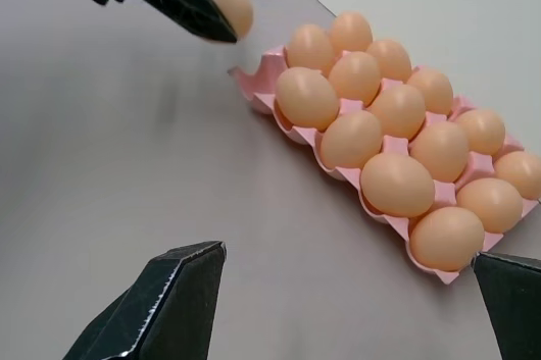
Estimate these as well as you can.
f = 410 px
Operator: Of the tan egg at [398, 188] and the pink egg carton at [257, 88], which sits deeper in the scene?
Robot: the pink egg carton
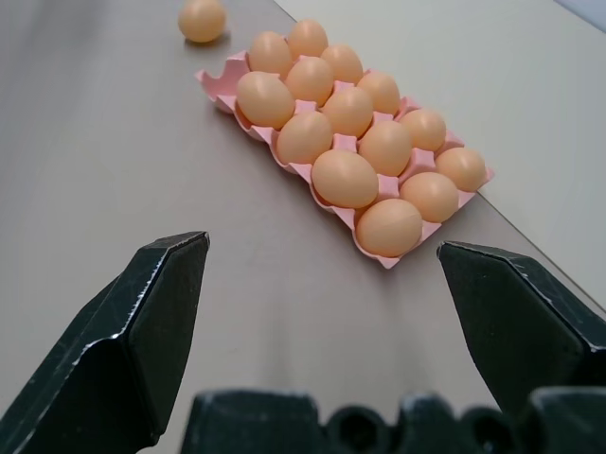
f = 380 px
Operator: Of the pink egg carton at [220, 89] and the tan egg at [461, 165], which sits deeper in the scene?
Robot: the pink egg carton
